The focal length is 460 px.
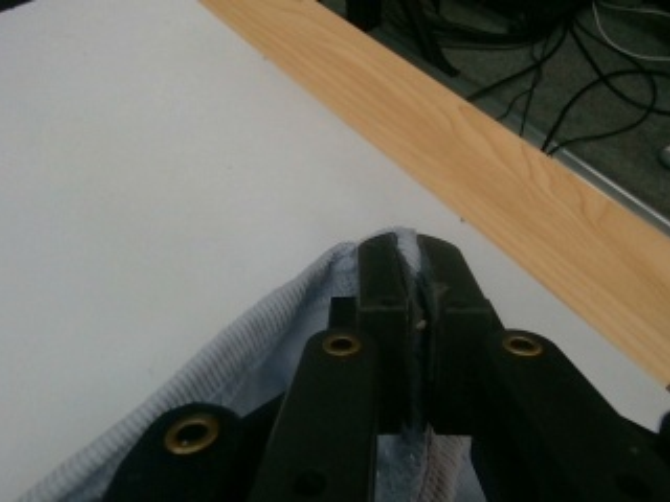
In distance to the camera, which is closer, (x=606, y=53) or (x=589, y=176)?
(x=589, y=176)

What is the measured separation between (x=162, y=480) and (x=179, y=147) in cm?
27.2

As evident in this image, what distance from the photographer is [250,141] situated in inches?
11.65

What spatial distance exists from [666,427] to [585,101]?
56.15 inches

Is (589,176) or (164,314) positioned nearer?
(164,314)

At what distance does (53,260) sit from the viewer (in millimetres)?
252

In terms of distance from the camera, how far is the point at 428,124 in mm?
326

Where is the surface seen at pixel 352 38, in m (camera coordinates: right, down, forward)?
(0.016, -0.182, 0.388)

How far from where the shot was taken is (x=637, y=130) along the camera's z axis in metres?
1.165

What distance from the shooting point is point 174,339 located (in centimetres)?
22.3

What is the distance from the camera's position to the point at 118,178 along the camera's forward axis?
11.18 inches

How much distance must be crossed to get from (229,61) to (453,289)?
31.7cm

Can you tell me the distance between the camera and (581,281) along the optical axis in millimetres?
249

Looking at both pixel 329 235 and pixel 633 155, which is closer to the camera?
pixel 329 235

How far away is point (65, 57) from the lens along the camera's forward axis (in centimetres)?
35.7

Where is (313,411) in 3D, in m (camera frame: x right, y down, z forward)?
(-0.003, 0.021, 0.059)

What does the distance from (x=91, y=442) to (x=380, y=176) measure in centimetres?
19.7
